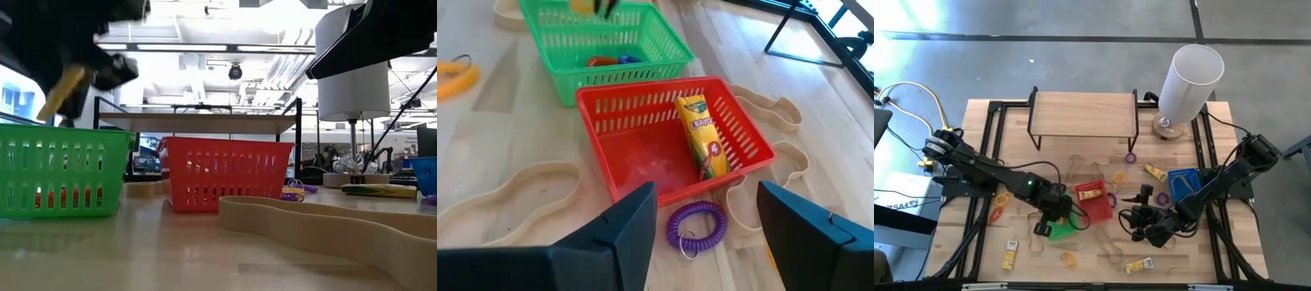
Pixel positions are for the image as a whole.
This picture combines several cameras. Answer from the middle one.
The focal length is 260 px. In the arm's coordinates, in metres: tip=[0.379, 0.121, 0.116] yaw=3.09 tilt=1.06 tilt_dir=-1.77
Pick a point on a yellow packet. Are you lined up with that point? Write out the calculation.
Yellow packet: pixel (702, 140)
Spot straight below the gripper: (659, 267)
Offset right in the picture ≈ 0.029 m
Offset up in the picture ≈ 0.110 m
Picture right, in the arm's axes = (cos(yaw), sin(yaw)) = (cos(3.09), sin(3.09)) = (-0.999, 0.052)
Picture up, in the arm's axes = (-sin(yaw), cos(yaw)) = (-0.052, -0.999)
Move = offset right * picture right + offset up * picture up = 0.029 * (-0.999, 0.052) + 0.110 * (-0.052, -0.999) = (-0.035, -0.108) m
New position = tip + move = (0.379, 0.121) + (-0.035, -0.108) = (0.344, 0.013) m
Distance to move = sqrt((-0.035)^2 + (-0.108)^2) = 0.114 m
Lined up (within 0.02 m)? 0.114 >= 0.02, so no
